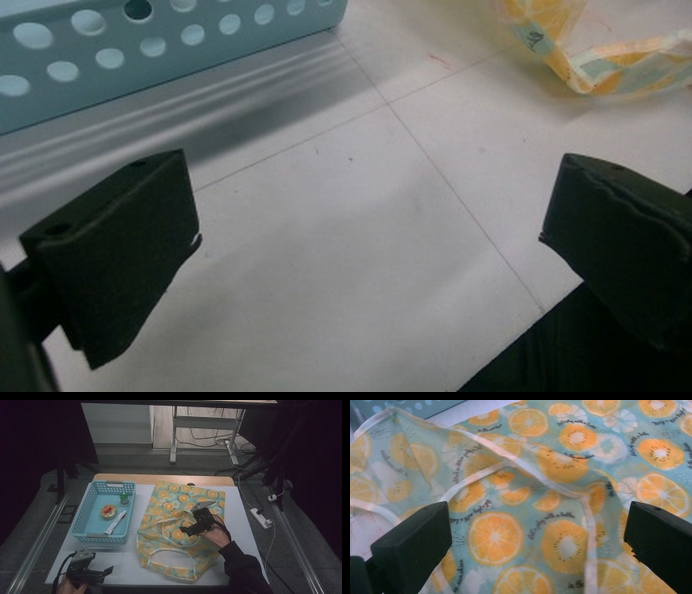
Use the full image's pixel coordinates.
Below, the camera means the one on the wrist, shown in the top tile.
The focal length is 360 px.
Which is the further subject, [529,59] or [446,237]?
[529,59]

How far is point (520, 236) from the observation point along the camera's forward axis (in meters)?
0.148

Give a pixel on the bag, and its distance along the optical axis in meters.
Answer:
(587, 50), 0.194 meters

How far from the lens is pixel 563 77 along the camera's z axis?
18.0 cm

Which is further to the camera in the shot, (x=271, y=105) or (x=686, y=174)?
(x=686, y=174)

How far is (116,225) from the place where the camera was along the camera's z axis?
0.061 meters

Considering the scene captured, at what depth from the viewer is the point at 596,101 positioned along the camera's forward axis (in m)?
0.189

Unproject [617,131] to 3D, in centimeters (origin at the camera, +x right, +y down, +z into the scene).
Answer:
(14.1, -3.4, 18.2)

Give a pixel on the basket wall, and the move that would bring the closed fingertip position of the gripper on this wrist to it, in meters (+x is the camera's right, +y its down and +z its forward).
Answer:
[163, 50], offset (-0.074, -0.051, 0.026)

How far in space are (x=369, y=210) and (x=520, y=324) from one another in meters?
0.071

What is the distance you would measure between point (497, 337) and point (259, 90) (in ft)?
0.457

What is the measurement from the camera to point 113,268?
2.38 inches

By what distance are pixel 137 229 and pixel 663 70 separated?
9.36 inches

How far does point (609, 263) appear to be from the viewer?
69 mm

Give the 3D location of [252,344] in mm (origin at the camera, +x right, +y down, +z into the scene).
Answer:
(-31, 49, 116)

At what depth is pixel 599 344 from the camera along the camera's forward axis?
0.439 feet

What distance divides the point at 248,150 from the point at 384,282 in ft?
0.246

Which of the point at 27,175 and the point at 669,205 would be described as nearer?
the point at 669,205

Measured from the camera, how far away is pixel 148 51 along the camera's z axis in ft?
0.429
